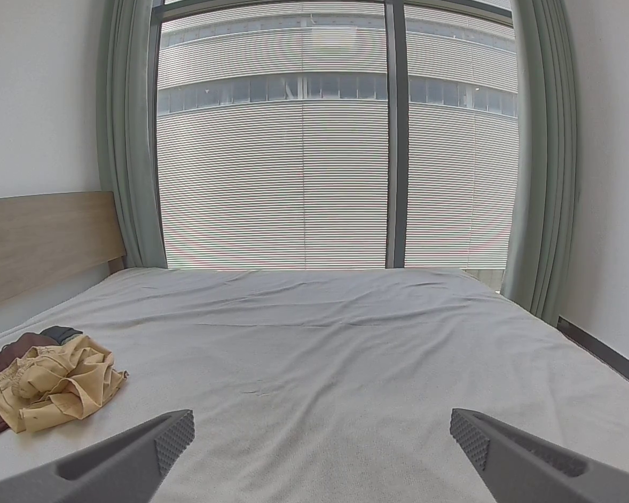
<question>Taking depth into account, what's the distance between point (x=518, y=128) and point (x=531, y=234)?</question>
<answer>0.59 m</answer>
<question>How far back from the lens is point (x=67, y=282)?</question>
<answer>1.06 m</answer>
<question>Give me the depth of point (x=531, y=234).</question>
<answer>1.30 m</answer>
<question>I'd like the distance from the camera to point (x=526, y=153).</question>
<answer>1.24 m</answer>
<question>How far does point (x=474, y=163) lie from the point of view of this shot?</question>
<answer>1.39 m</answer>
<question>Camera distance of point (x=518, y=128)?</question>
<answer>1.27 m</answer>
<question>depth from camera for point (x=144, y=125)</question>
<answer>1.34 m</answer>
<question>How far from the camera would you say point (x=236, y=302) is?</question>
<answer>1.01 m</answer>
